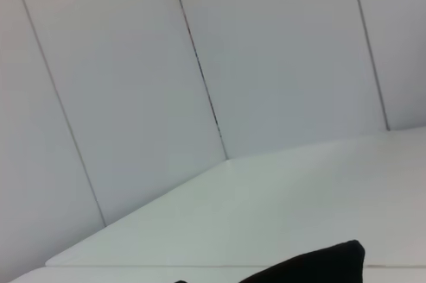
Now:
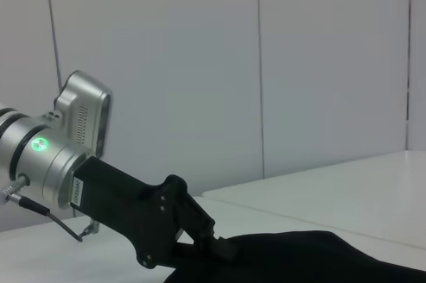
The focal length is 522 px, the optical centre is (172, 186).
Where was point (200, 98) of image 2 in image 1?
[15, 170]
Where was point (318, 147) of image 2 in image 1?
[148, 181]
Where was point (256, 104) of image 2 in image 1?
[75, 159]
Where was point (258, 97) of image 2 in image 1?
[76, 151]
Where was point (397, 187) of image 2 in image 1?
[219, 203]
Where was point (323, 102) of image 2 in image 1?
[139, 138]
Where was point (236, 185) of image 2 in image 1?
[78, 243]
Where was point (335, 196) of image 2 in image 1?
[167, 228]
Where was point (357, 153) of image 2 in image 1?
[185, 175]
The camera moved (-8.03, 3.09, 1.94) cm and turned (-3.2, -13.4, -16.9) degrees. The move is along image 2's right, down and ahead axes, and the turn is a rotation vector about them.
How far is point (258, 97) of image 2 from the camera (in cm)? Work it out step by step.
Match in image 1: (76, 151)
Lens distortion: small
Without the rotation = (76, 151) rotated by (3.2, 13.4, 16.9) degrees = (216, 114)
Parallax in x = 216 - 258 = -42 px
Pixels from centre = 216 - 172 = 44 px
Depth = (focal length * move right - pixels from centre * move ahead) / parallax = (522 * (-8.03) - 44 * 1.94) / (-42) = (-4191.66 - 85.36) / (-42) = -4277.02 / (-42) = 101.8 cm
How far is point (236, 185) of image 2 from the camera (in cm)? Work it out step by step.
Match in image 1: (78, 243)
Lens distortion: small
Without the rotation = (78, 243) rotated by (3.2, 13.4, 16.9) degrees = (192, 202)
Parallax in x = 192 - 236 = -44 px
Pixels from centre = 192 - 172 = 20 px
Depth = (focal length * move right - pixels from centre * move ahead) / parallax = (522 * (-8.03) - 20 * 1.94) / (-44) = (-4191.66 - 38.8) / (-44) = -4230.46 / (-44) = 96.1 cm
